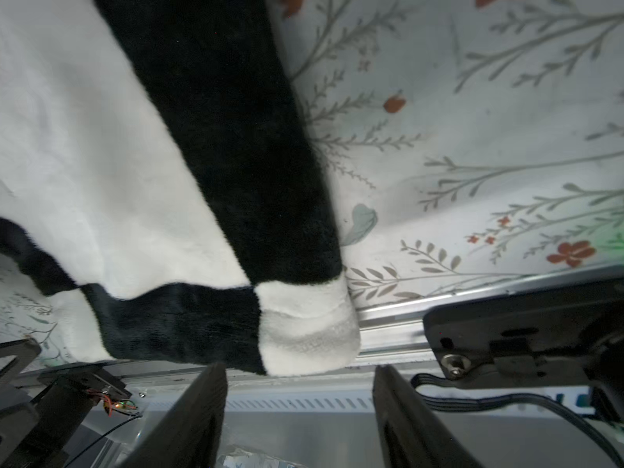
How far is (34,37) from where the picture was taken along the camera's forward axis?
0.094 meters

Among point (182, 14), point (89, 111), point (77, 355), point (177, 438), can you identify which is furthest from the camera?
point (77, 355)

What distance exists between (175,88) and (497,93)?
0.117 metres

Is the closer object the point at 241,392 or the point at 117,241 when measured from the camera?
the point at 117,241

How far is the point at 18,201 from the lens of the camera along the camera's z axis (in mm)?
148

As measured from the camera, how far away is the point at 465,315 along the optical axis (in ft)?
0.494

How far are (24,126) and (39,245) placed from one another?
9.3 cm

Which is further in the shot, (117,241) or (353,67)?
(117,241)

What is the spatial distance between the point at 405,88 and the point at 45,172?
0.175 metres

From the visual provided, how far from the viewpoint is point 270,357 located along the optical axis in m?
0.159

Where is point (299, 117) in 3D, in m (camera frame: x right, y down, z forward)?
(-0.006, -0.046, 0.112)

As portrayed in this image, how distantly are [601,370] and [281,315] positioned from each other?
16.1 cm

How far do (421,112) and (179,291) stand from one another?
0.551 feet

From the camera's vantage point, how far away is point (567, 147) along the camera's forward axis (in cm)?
10.0

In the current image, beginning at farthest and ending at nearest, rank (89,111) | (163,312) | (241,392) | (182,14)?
(241,392), (163,312), (89,111), (182,14)

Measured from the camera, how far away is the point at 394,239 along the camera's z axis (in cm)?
13.8

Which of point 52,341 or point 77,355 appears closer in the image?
point 77,355

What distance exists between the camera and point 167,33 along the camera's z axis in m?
0.087

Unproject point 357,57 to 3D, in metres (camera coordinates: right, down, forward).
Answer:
(0.017, -0.060, 0.096)

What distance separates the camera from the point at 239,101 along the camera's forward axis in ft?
0.314

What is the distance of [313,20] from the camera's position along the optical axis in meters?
0.092

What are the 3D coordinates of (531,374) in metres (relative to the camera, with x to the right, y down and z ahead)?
(0.126, 0.075, 0.155)

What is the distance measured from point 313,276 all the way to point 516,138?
0.101 metres
